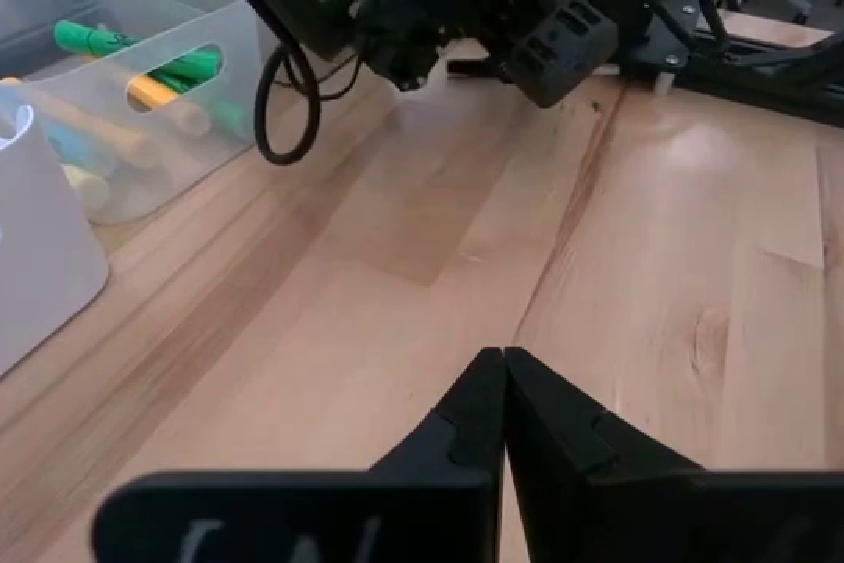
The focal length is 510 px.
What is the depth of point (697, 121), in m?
0.363
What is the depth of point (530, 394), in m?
0.082
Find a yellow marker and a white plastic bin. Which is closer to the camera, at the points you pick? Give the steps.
Yellow marker: pixel (89, 185), depth ≈ 23.4 cm
White plastic bin: pixel (152, 158), depth ≈ 25.9 cm
Compare the depths: 23.4 < 25.9
Closer to the camera: yellow marker
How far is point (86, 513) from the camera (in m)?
0.176
